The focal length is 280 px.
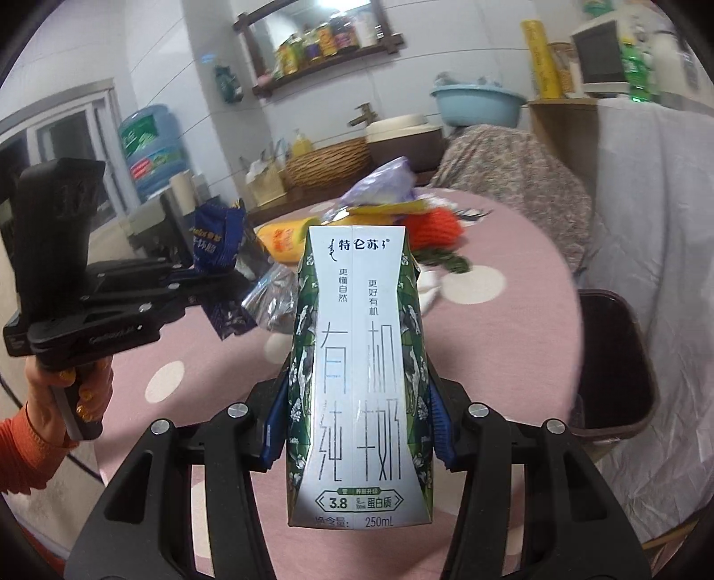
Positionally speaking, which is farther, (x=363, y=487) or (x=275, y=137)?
(x=275, y=137)

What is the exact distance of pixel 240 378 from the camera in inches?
9.65

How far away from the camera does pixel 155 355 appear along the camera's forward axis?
319 millimetres

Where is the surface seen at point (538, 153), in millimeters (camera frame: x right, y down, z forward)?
(545, -408, 624)

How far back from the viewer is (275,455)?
2.72 inches

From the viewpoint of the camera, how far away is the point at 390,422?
7.5 centimetres

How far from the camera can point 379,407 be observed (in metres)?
0.078

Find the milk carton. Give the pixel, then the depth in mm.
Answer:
[359,370], 83 mm

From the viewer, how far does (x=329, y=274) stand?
103 mm

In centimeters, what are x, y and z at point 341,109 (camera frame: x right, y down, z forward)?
(-7.7, -83.6, 108.5)

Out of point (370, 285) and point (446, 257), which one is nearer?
point (370, 285)

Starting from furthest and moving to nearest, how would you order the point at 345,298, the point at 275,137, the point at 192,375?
1. the point at 275,137
2. the point at 192,375
3. the point at 345,298

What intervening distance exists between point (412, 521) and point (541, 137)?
1.383 m

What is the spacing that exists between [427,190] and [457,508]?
0.582 meters

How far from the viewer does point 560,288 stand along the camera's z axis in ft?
0.722

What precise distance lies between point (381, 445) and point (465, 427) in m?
0.026

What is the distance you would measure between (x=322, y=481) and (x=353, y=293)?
6.4 cm

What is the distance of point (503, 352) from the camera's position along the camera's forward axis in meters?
0.189
